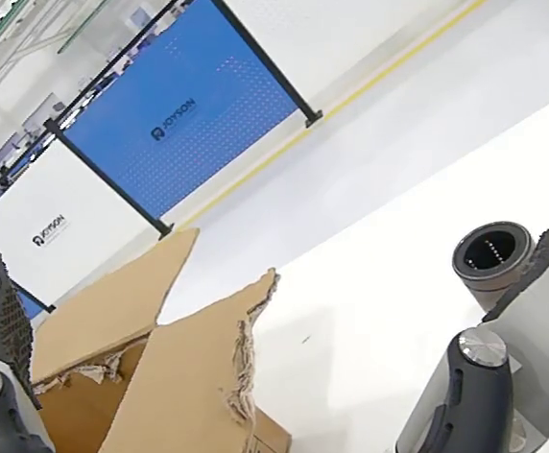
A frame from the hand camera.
farther from camera: the surface at [305, 7] or the surface at [150, 176]? Answer: The surface at [150, 176] sits farther back.
What distance is the surface at [315, 129] from the camera at? Answer: 2.98 m.
For my depth test, please say which of the surface at [446, 310] and the surface at [475, 60] is the farther object. Answer: It's the surface at [475, 60].
Need to know the nearer one: the surface at [193, 168] or the surface at [327, 174]. Answer: The nearer one is the surface at [327, 174].
